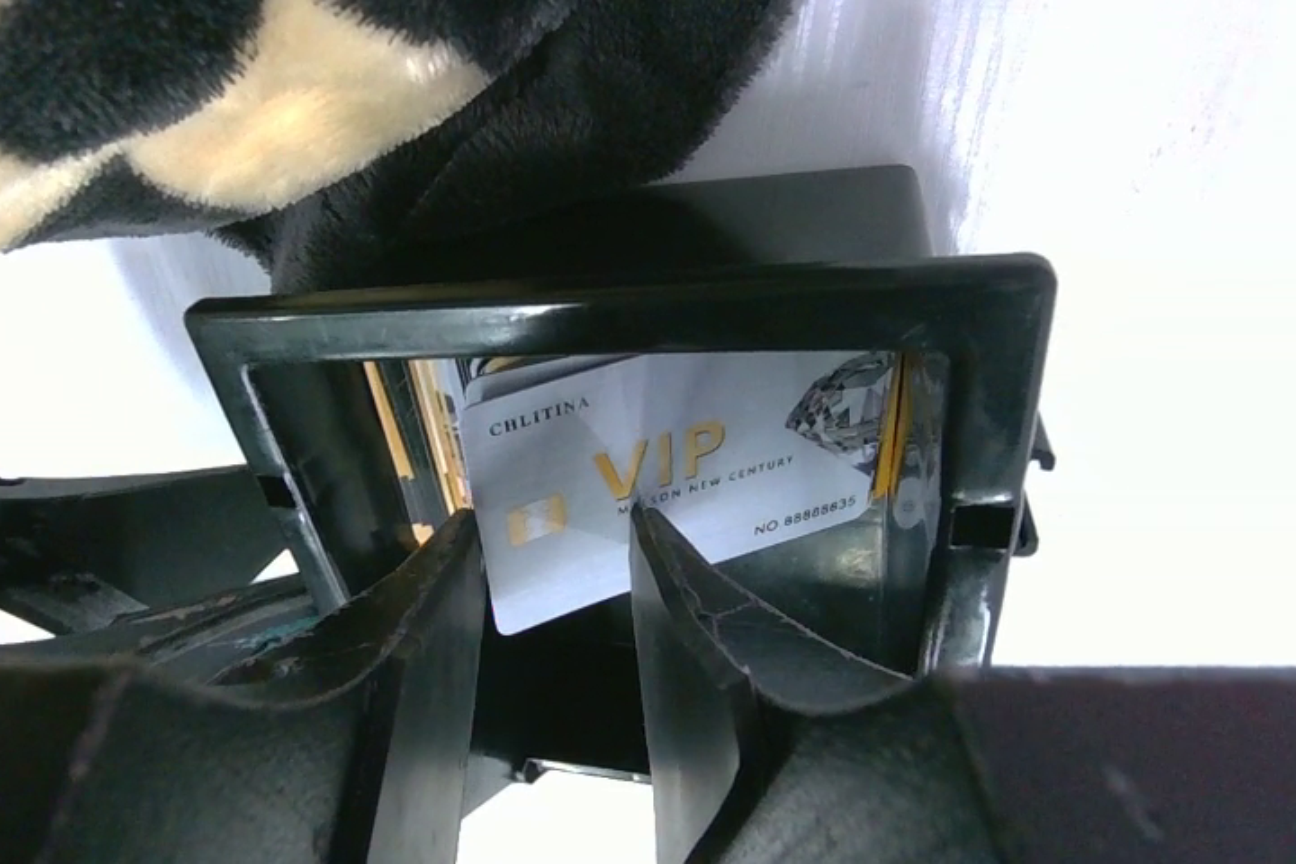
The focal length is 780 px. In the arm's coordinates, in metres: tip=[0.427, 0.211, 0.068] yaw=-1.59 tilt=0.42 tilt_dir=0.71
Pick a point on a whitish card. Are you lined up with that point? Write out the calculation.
Whitish card: pixel (728, 440)
Spot straight below the gripper: (554, 522)
Error right in the image ≈ 0.030 m
Error up in the image ≈ 0.018 m
Image right, in the arm's axes = (cos(yaw), sin(yaw)) = (cos(-1.59), sin(-1.59)) = (-0.019, -1.000)
Image up, in the arm's axes = (-sin(yaw), cos(yaw)) = (1.000, -0.019)
Move = error right × image right + error up × image up = 0.030 × (-0.019, -1.000) + 0.018 × (1.000, -0.019) = (0.017, -0.030) m
Target = tip + move = (0.427, 0.211) + (0.017, -0.030) = (0.444, 0.181) m
Length of the move = √(0.017² + (-0.030)²) = 0.034 m
Lined up (within 0.02 m)? 0.034 ≥ 0.02, so no
